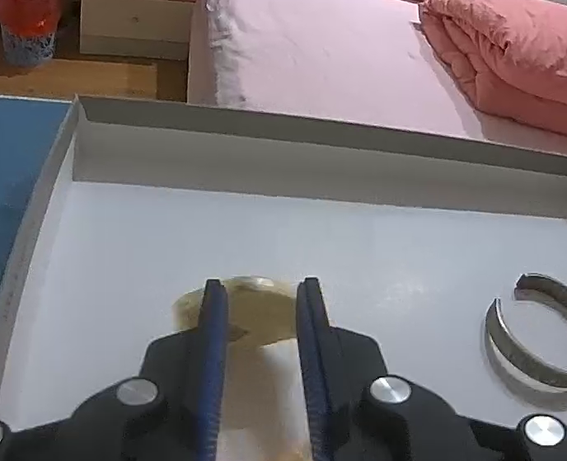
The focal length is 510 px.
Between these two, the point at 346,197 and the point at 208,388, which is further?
the point at 346,197

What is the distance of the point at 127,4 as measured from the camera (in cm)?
163.2

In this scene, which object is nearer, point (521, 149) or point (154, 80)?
point (521, 149)

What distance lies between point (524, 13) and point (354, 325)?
118.3cm

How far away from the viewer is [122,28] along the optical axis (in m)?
1.69

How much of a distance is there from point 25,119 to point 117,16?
163.5 centimetres

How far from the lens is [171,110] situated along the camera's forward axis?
24.0 cm

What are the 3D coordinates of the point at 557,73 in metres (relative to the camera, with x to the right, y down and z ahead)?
(0.630, -0.338, 0.993)

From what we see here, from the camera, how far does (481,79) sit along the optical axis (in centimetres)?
110.9

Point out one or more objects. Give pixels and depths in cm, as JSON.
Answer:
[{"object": "cream-yellow watch", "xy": [256, 319], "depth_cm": 17.3}]

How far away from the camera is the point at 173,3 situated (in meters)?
1.65

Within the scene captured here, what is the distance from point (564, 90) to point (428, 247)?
100.7 cm

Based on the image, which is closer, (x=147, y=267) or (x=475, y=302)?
(x=147, y=267)

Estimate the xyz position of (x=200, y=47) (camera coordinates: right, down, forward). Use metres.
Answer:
(-0.230, -0.507, 1.334)

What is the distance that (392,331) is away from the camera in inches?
8.31

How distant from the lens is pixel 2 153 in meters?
0.23

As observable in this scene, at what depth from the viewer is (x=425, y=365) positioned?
201mm

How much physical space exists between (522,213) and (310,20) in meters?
1.11
